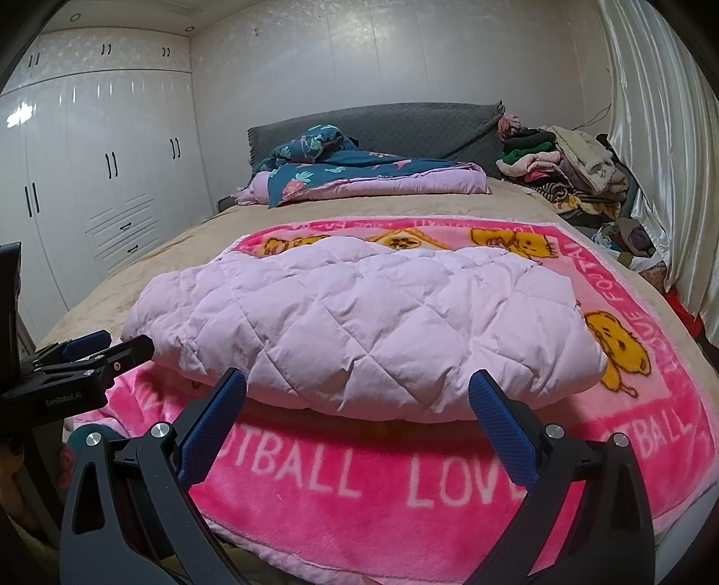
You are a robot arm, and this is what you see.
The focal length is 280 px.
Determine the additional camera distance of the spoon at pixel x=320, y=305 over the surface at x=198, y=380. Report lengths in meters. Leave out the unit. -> Not in the image
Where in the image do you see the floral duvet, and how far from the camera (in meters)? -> x=360, y=178, 1.3 m
